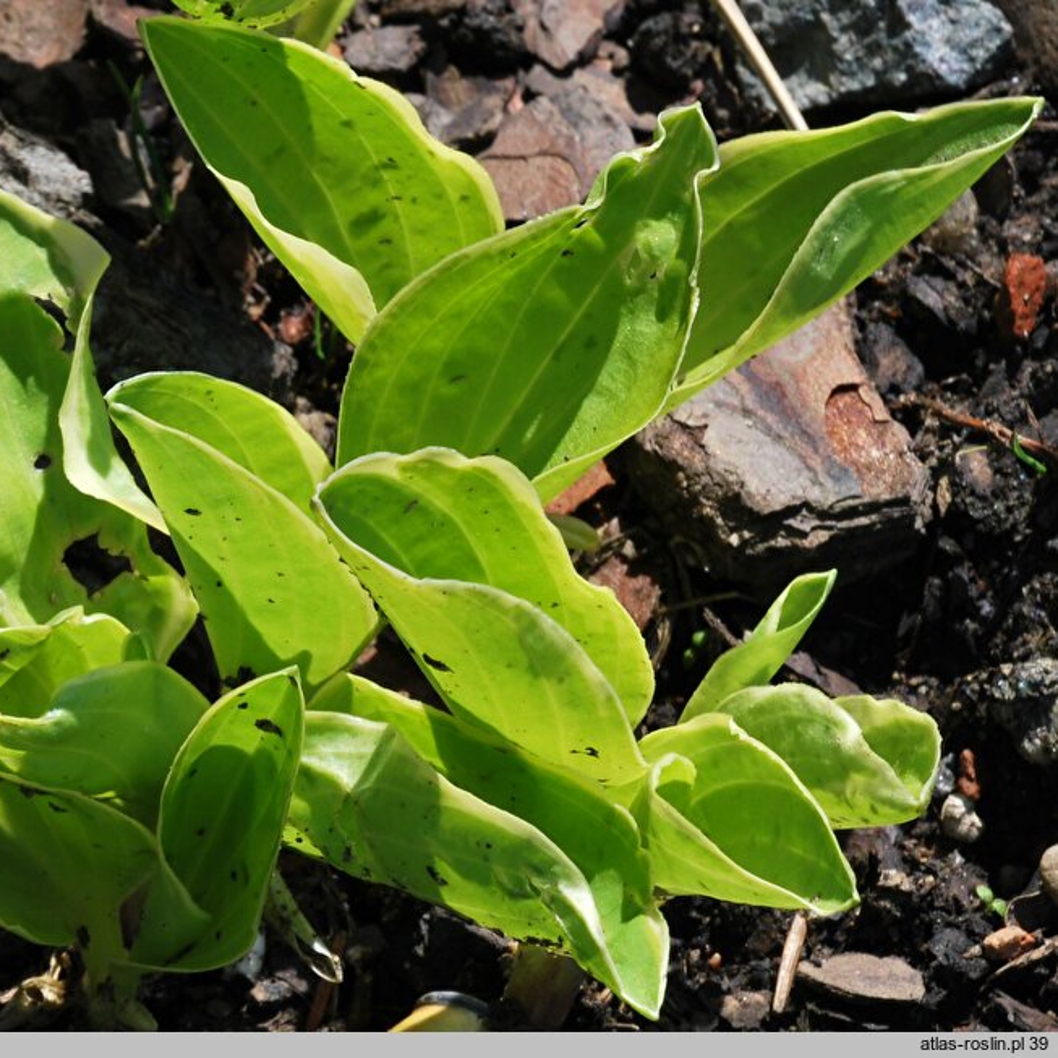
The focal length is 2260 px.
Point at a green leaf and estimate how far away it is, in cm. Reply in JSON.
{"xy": [20, 402], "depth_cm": 31.3}
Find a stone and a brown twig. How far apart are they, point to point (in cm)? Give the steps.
Stone: pixel (786, 464), depth ≈ 36.7 cm
Brown twig: pixel (789, 963), depth ≈ 34.6 cm
Difference in the image plane ≈ 7.7 cm
Depth difference = 36.7 − 34.6 = 2.1 cm
Straight-line distance = √(difference in the image plane² + depth difference²) = √(7.7² + 2.1²) = 8.0 cm
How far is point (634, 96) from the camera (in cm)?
42.4
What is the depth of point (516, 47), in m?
0.42
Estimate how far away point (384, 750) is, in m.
0.28
